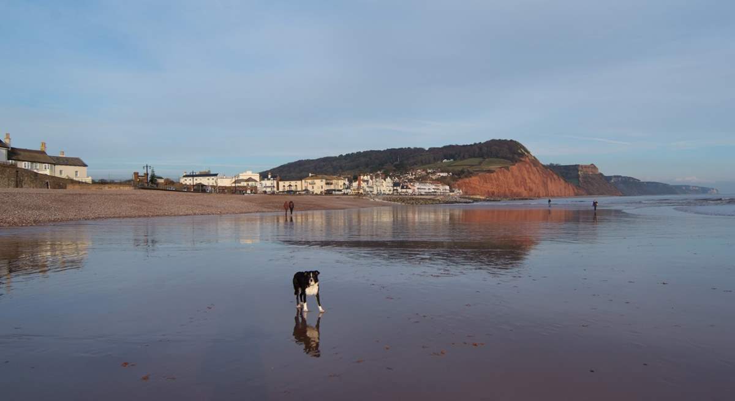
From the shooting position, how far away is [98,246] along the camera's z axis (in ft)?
57.0

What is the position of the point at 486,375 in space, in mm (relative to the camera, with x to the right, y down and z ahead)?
(1402, 2073, 5305)

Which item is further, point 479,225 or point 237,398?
point 479,225

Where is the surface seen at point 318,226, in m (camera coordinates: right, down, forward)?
(-3.37, 1.80, 30.66)

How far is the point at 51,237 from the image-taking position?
2006 centimetres

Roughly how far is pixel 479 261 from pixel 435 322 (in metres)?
7.10

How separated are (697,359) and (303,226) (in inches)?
1036

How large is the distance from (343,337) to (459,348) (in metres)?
1.73

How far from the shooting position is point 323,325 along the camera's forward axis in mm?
7383

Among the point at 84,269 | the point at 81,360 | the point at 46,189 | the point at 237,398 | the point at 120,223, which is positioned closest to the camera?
the point at 237,398

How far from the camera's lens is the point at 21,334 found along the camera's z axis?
6.77 meters

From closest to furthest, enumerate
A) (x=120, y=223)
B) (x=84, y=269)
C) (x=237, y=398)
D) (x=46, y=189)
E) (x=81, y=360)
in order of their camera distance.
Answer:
(x=237, y=398) → (x=81, y=360) → (x=84, y=269) → (x=120, y=223) → (x=46, y=189)

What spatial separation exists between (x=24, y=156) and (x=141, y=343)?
7840 centimetres

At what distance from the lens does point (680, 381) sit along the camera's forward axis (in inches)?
202

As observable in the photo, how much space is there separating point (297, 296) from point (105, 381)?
3.74m

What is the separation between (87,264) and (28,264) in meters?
1.52

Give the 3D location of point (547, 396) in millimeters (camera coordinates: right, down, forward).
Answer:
(1925, 2092, 4785)

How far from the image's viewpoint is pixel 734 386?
4.99 metres

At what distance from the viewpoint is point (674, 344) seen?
6.28 meters

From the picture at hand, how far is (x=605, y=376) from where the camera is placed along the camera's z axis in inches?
208

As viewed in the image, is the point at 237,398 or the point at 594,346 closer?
the point at 237,398

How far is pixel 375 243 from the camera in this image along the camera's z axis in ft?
64.7

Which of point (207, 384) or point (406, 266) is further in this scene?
point (406, 266)
